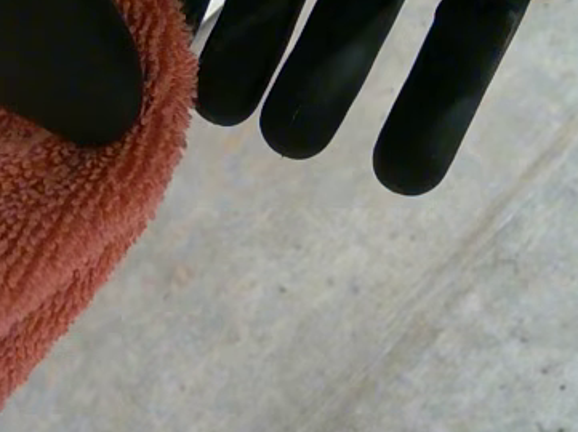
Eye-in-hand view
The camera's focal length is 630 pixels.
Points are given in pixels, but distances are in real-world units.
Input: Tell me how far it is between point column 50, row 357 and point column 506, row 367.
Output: 57.3 cm.
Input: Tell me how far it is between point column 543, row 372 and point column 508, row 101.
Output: 34.3 cm.
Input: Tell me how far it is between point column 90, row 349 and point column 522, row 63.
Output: 69.1 cm.
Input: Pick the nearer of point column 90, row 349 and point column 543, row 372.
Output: Point column 543, row 372.
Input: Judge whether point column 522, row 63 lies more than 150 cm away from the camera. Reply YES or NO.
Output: NO.
